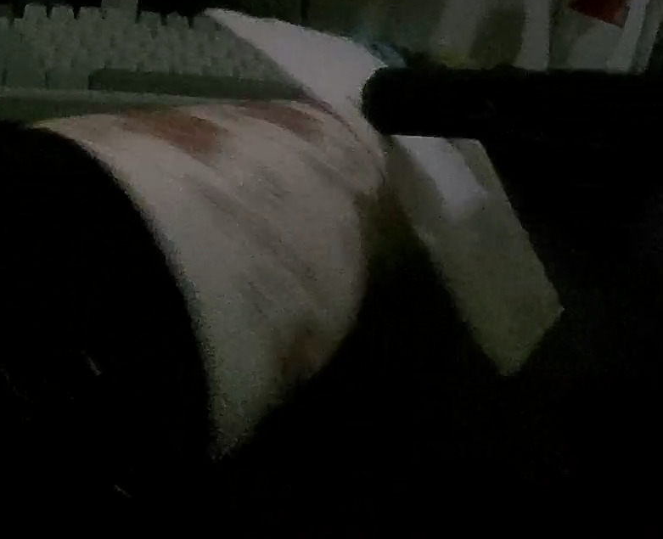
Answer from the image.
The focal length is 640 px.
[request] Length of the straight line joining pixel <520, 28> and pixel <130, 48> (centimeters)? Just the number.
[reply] 53.7
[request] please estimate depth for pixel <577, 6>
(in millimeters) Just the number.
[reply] 620
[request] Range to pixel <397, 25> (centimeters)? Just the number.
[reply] 66.4
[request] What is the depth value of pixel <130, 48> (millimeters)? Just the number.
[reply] 349
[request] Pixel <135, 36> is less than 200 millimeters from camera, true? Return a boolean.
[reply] false
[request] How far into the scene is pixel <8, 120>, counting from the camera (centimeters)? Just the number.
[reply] 29.3
